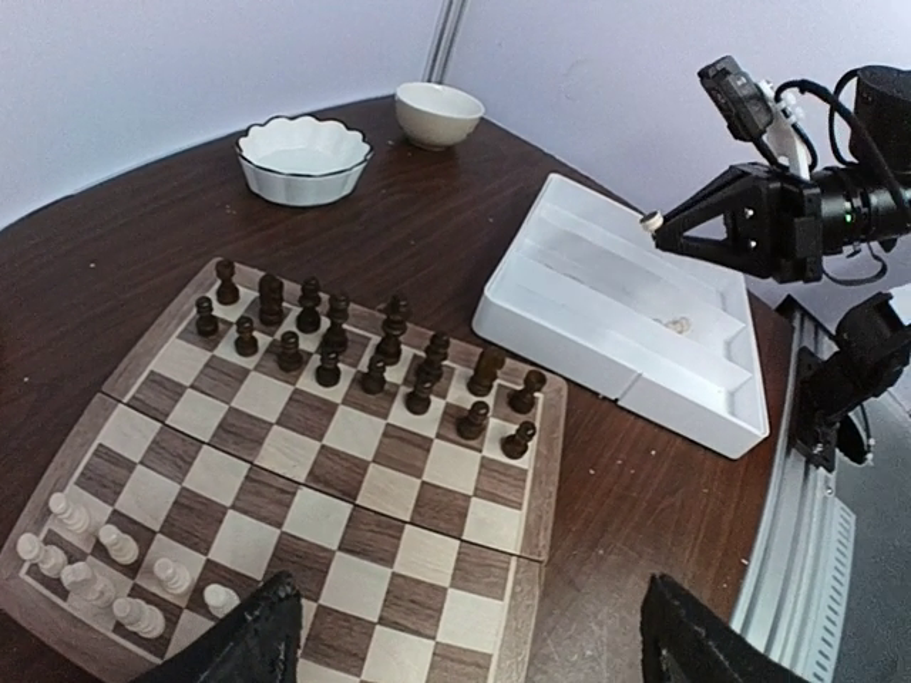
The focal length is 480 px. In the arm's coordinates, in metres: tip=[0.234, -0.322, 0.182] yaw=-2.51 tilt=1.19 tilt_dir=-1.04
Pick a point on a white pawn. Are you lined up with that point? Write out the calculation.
White pawn: pixel (137, 615)
Going straight down, the gripper lands at: (395, 664)
Offset right in the picture ≈ -0.117 m
Offset up in the picture ≈ -0.005 m, ignoring height (the point only appears above the landing spot because of the viewpoint)
Picture right, in the arm's axes = (cos(yaw), sin(yaw)) = (cos(-2.51), sin(-2.51)) = (-0.807, -0.590)
Picture up, in the arm's axes = (-sin(yaw), cos(yaw)) = (0.590, -0.807)
Move = offset right × picture right + offset up × picture up = -0.117 × (-0.807, -0.590) + (-0.005) × (0.590, -0.807) = (0.091, 0.073) m
Target = tip + move = (0.234, -0.322) + (0.091, 0.073) = (0.325, -0.249) m
Length of the move = √(0.091² + 0.073²) = 0.117 m
Lined up (within 0.02 m)? 0.117 ≥ 0.02, so no
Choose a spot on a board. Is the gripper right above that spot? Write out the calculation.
Board: pixel (235, 466)
Going straight down, the gripper lands at: (395, 664)
Offset right in the picture ≈ -0.099 m
Offset up in the picture ≈ 0.091 m
Picture right, in the arm's axes = (cos(yaw), sin(yaw)) = (cos(-2.51), sin(-2.51)) = (-0.807, -0.590)
Picture up, in the arm's axes = (-sin(yaw), cos(yaw)) = (0.590, -0.807)
Move = offset right × picture right + offset up × picture up = -0.099 × (-0.807, -0.590) + 0.091 × (0.590, -0.807) = (0.134, -0.015) m
Target = tip + move = (0.234, -0.322) + (0.134, -0.015) = (0.368, -0.337) m
Length of the move = √(0.134² + (-0.015)²) = 0.135 m
Lined up (within 0.02 m)? 0.135 ≥ 0.02, so no
